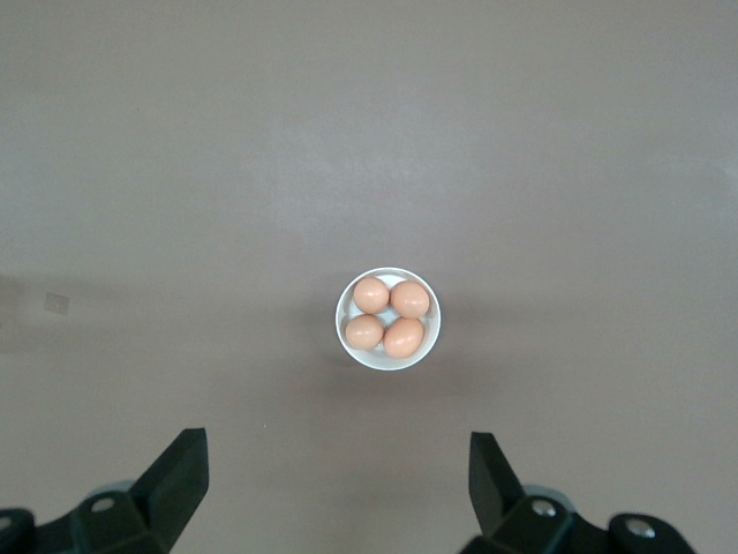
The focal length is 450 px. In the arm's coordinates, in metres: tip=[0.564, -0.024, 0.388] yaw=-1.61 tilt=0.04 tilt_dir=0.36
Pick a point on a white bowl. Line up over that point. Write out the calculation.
White bowl: at (375, 358)
Where the gripper would land: (364, 308)
Offset right in the picture ≈ 0.011 m
Offset up in the picture ≈ -0.062 m
Picture right, in the arm's axes = (cos(yaw), sin(yaw)) = (cos(-1.61), sin(-1.61)) = (-0.039, -0.999)
Picture up, in the arm's axes = (-sin(yaw), cos(yaw)) = (0.999, -0.039)
Move = offset right × picture right + offset up × picture up = 0.011 × (-0.039, -0.999) + (-0.062) × (0.999, -0.039) = (-0.062, -0.009) m
New position = tip + move = (0.564, -0.024) + (-0.062, -0.009) = (0.502, -0.033) m
Distance to move = √((-0.062)² + (-0.009)²) = 0.063 m
Already lined up (within 0.02 m)? 0.063 ≥ 0.02, so no
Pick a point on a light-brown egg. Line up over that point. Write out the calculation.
Light-brown egg: at (370, 291)
Where the gripper would land: (364, 308)
Offset right in the picture ≈ 0.007 m
Offset up in the picture ≈ 0.018 m
Picture right, in the arm's axes = (cos(yaw), sin(yaw)) = (cos(-1.61), sin(-1.61)) = (-0.039, -0.999)
Picture up, in the arm's axes = (-sin(yaw), cos(yaw)) = (0.999, -0.039)
Move = offset right × picture right + offset up × picture up = 0.007 × (-0.039, -0.999) + 0.018 × (0.999, -0.039) = (0.018, -0.008) m
New position = tip + move = (0.564, -0.024) + (0.018, -0.008) = (0.582, -0.032) m
Distance to move = √(0.018² + (-0.008)²) = 0.01970 m
Already lined up (within 0.02 m)? 0.01970 < 0.02, so yes
